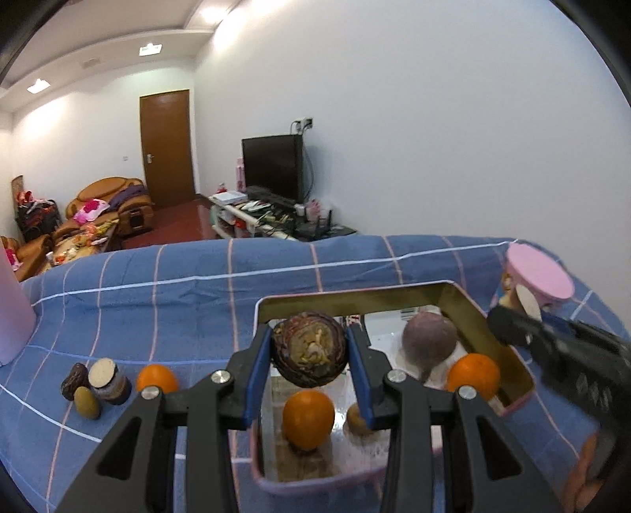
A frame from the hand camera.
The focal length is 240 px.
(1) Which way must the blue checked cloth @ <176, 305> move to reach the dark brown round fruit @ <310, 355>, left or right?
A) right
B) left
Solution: A) right
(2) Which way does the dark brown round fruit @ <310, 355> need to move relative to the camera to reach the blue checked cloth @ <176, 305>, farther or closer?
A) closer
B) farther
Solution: B) farther
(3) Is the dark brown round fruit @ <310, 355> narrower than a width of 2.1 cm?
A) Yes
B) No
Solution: B) No
